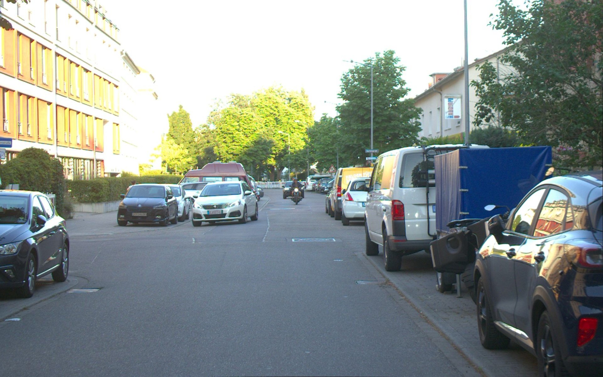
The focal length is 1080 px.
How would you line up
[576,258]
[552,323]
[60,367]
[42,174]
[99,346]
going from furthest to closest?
[42,174] → [99,346] → [60,367] → [552,323] → [576,258]

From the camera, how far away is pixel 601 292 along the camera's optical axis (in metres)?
6.27

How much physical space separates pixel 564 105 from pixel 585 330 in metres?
13.9

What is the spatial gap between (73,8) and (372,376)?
69.7 meters

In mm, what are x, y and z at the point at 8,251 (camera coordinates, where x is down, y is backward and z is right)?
(862, -14076, -3810)

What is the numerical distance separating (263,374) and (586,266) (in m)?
3.03

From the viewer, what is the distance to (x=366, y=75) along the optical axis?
68784 mm

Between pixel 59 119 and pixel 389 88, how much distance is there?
22.1 m

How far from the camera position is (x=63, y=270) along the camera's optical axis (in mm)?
16152

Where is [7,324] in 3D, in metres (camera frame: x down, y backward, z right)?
(1.57, -12.14, -3.30)

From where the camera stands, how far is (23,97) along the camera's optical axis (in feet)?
202

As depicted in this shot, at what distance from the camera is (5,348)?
10256mm

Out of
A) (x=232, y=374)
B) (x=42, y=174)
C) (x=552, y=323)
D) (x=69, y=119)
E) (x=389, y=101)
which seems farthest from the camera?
(x=69, y=119)

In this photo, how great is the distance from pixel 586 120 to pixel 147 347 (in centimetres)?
1336

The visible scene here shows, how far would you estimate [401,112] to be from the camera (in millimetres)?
66986

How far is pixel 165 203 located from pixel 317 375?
29.0m

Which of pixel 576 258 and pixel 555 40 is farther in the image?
pixel 555 40

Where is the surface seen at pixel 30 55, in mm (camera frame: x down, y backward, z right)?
(-7586, -63707, -15892)

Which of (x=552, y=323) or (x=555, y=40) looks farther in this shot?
(x=555, y=40)

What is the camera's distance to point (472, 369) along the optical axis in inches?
347

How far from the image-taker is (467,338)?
34.0 ft

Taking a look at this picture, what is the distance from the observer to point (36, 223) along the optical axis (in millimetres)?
15191

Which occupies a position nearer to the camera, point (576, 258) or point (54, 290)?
point (576, 258)
